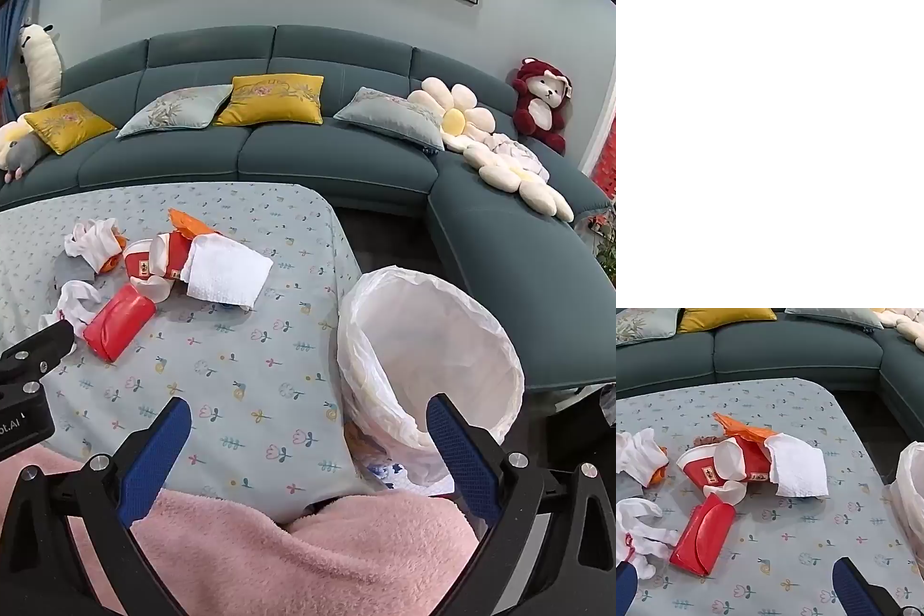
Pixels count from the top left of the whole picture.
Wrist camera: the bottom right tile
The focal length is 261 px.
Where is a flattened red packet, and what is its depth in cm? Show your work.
Location: (703, 536)
Edges: (687, 571), (722, 501)
Size in pixels = √((722 - 687)² + (571 - 501)²) = 78 px
Physical size ≈ 9.2 cm
Depth = focal length × physical size / size in pixels = 261 × 9.2 / 78 = 30.8 cm
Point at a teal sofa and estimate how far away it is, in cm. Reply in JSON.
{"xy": [732, 347], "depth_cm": 87.2}
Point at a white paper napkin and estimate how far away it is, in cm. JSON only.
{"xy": [798, 465], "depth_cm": 32.8}
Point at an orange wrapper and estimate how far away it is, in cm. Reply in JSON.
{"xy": [745, 430], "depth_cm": 35.3}
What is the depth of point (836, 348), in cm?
85.0
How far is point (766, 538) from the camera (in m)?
0.317
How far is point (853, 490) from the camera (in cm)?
34.9
